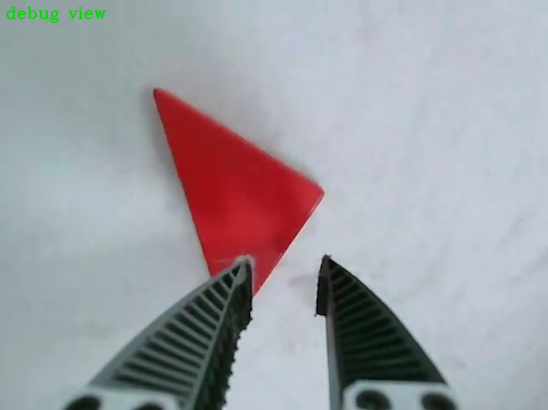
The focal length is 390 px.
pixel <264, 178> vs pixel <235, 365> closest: Pixel <264, 178>.
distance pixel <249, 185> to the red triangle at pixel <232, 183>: 0.6 cm.
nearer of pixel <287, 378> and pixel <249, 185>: Pixel <249, 185>.
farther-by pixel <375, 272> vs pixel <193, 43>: 2.7 cm.
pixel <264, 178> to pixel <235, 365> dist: 8.4 cm.
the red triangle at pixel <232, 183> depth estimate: 13.7 cm.
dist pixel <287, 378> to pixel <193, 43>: 14.0 cm.
